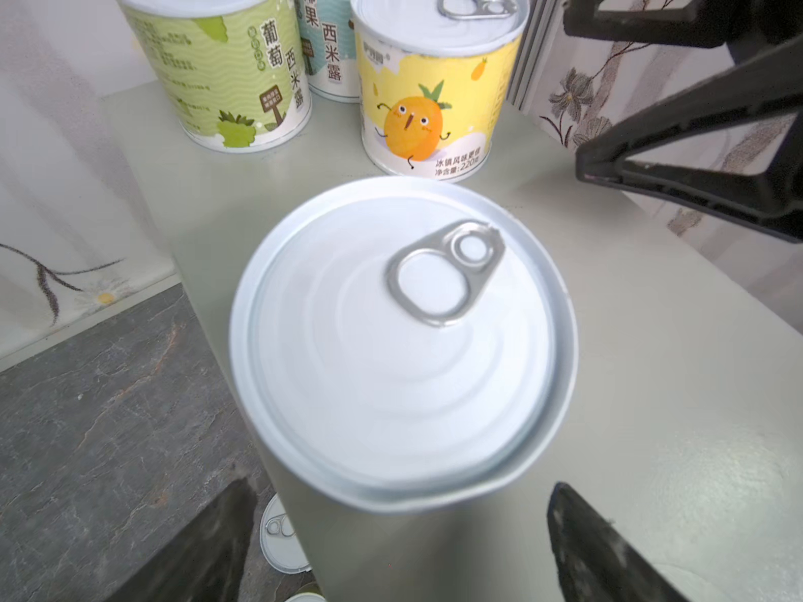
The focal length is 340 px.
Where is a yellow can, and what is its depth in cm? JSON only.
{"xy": [436, 56], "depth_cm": 12.9}
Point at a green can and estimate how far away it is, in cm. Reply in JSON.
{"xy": [222, 49], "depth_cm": 14.4}
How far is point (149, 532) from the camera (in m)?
0.392
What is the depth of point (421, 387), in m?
0.080
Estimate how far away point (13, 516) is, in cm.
39.4
